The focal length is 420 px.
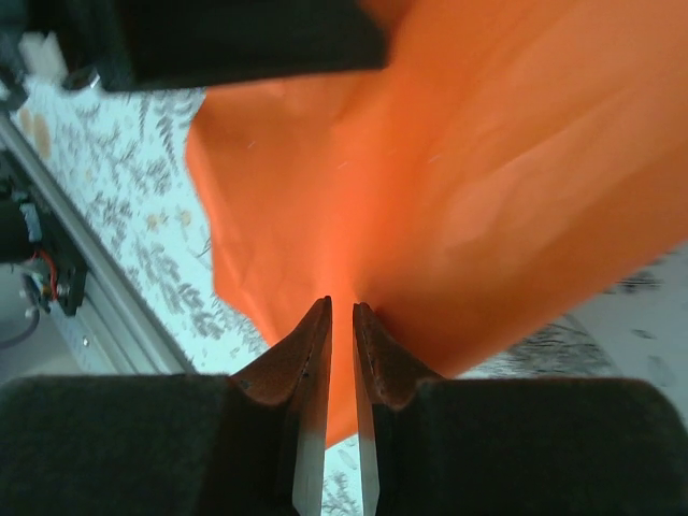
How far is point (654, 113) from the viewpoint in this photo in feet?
0.33

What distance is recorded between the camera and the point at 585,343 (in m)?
0.13

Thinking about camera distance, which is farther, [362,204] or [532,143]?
[362,204]

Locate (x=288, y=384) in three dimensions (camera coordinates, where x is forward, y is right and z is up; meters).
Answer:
(0.077, -0.011, -0.023)

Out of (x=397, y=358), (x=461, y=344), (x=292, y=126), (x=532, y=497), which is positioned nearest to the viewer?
(x=532, y=497)

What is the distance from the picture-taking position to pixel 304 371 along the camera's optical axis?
0.279 feet

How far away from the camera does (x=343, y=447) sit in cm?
20.4

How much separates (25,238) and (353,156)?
1.261 ft

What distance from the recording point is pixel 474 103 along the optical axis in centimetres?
12.1

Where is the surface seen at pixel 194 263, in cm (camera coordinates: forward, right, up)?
(25.7, -9.3, -0.5)

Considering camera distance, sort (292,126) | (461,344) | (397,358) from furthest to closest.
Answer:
(292,126) > (461,344) > (397,358)

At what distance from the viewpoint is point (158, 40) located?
0.378 feet

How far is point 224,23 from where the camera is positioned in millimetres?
121

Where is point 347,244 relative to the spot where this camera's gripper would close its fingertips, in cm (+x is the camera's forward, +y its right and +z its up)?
(0.4, 0.2, 2.3)

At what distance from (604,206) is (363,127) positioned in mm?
78

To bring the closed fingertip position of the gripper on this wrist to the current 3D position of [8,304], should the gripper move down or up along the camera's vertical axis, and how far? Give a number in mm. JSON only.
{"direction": "down", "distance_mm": 38}

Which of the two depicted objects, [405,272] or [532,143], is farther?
[405,272]

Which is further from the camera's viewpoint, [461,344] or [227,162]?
[227,162]

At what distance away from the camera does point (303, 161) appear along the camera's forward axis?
0.16 meters

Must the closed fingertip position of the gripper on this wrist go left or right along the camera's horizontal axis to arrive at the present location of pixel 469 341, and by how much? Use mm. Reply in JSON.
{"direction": "right", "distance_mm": 41}

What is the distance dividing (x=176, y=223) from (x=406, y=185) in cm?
17.5

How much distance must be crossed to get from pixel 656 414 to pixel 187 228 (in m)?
0.25

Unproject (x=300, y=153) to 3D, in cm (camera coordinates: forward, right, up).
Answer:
(16.2, -1.8, 4.0)

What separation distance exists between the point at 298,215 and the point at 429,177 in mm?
57

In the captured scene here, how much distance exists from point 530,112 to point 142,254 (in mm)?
270

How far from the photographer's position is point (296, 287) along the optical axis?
0.18 meters

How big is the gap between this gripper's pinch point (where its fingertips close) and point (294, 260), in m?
0.03
